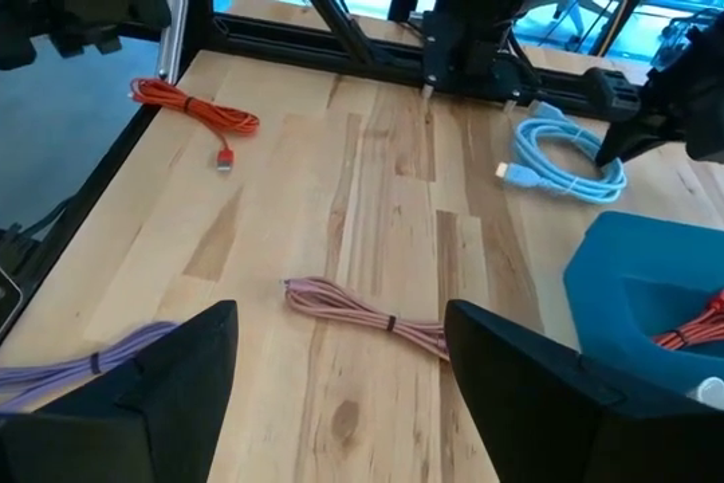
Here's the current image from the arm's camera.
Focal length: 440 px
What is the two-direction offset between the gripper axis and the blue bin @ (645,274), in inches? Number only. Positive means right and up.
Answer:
[11.4, -4.1]
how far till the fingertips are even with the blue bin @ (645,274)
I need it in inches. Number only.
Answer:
10.0
